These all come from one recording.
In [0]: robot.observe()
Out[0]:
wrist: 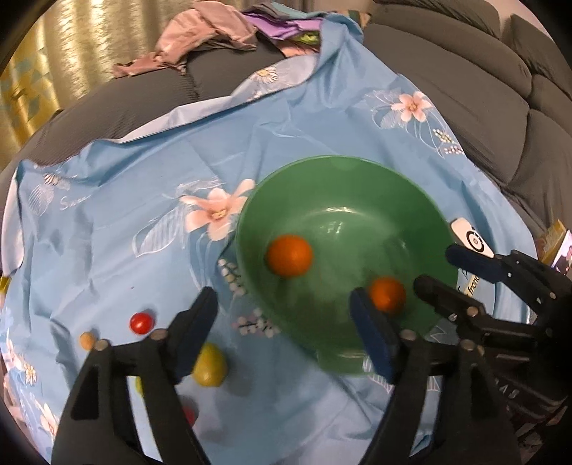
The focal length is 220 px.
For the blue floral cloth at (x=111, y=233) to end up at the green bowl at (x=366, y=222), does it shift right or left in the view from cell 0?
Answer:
Right.
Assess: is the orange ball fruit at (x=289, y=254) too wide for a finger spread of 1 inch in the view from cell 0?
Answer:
Yes.
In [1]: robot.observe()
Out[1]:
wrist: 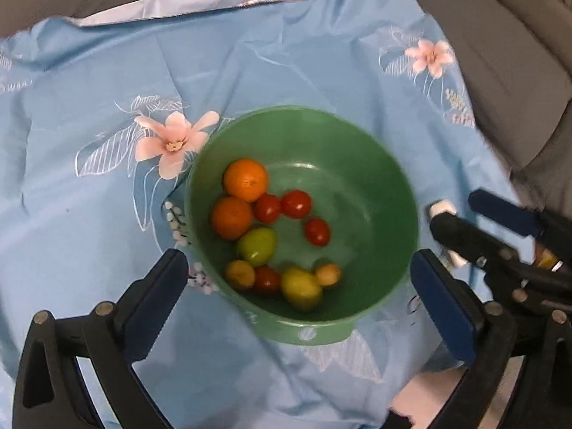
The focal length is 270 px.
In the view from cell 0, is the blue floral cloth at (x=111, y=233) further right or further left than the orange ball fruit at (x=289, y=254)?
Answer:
Left.
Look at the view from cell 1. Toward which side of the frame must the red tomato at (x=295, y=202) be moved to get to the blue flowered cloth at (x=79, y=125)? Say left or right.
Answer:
Left.
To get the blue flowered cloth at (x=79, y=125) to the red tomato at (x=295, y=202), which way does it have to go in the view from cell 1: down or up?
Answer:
Down.
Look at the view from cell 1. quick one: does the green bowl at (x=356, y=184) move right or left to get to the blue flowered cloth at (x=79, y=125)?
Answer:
Left.
